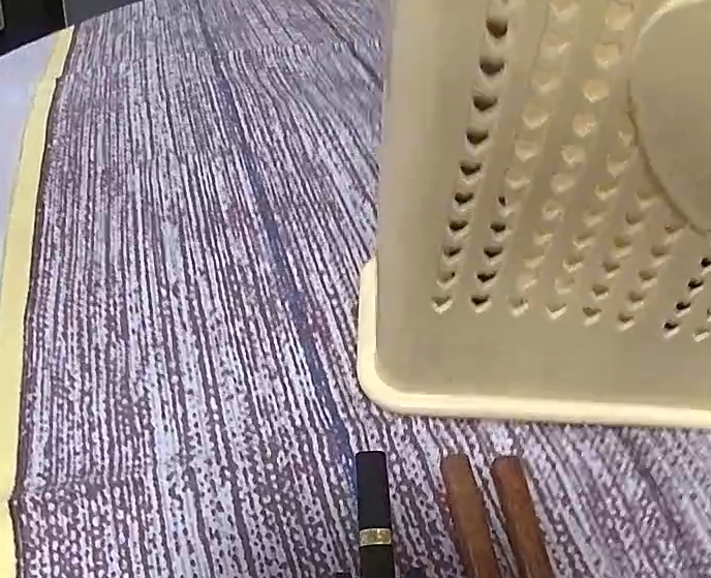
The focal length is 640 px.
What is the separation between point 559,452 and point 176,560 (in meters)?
0.100

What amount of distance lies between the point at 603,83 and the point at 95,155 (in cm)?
21.7

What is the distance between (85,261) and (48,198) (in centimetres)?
4.8

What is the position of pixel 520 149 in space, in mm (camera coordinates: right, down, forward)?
(29, -26, 109)

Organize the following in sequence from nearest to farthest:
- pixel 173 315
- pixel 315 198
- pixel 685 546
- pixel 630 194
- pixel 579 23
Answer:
pixel 579 23
pixel 630 194
pixel 685 546
pixel 173 315
pixel 315 198

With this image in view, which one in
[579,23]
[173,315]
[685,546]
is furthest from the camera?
[173,315]

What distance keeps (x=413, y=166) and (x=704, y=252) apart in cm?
6.5

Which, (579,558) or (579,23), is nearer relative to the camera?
(579,23)

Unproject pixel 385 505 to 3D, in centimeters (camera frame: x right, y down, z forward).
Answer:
(0.7, 4.6, 13.1)

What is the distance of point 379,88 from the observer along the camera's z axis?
30.4 centimetres

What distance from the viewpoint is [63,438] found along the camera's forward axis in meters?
0.151

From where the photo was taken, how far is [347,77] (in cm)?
31.4

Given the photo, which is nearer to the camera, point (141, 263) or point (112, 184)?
point (141, 263)

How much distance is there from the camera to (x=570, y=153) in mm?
109

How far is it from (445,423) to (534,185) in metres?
0.072

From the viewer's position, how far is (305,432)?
0.510 feet

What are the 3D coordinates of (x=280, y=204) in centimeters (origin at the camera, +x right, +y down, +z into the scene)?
(-2.7, -3.1, 22.7)

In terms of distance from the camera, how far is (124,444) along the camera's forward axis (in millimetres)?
151

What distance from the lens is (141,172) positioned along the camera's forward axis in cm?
24.4

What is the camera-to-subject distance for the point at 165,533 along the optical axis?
0.437 ft

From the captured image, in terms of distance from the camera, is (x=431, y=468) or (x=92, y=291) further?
(x=92, y=291)

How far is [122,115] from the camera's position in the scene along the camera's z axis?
278 millimetres

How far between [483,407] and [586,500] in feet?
0.118
